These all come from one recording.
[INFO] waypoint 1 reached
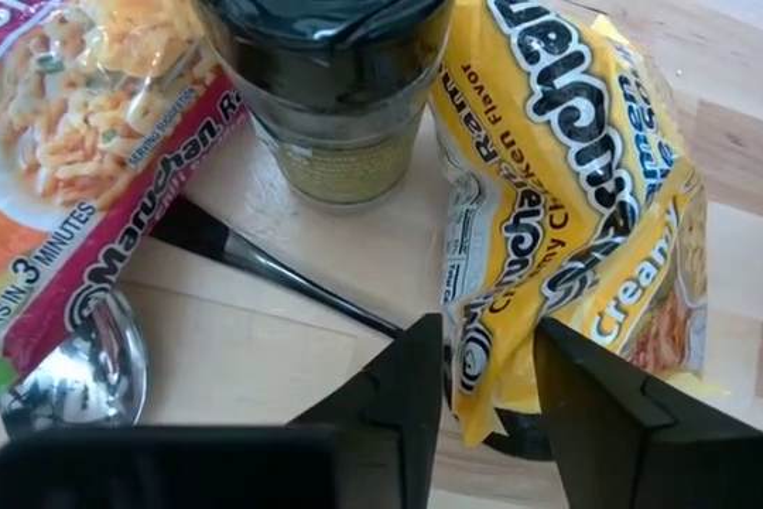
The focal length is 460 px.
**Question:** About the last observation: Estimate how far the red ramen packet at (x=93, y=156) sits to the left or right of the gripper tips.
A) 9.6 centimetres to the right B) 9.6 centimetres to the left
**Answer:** B) 9.6 centimetres to the left

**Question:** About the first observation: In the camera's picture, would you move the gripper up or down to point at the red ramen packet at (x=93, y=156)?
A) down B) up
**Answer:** B) up

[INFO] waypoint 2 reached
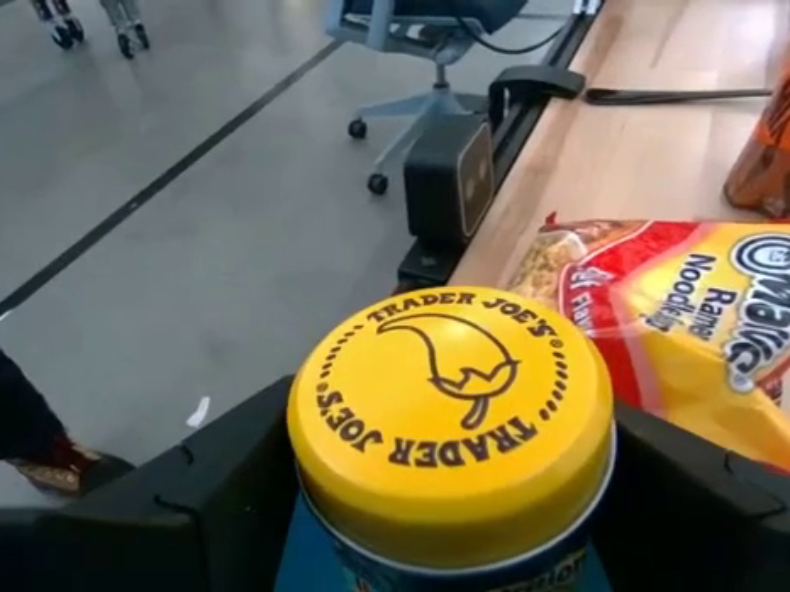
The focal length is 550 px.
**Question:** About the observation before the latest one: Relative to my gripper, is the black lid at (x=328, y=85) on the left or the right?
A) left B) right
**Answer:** A) left

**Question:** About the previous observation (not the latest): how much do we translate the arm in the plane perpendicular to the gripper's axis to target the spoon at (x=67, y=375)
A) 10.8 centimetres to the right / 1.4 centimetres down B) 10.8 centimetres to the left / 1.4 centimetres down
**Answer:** B) 10.8 centimetres to the left / 1.4 centimetres down

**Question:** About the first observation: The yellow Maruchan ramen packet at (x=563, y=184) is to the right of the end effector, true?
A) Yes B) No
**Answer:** A) Yes

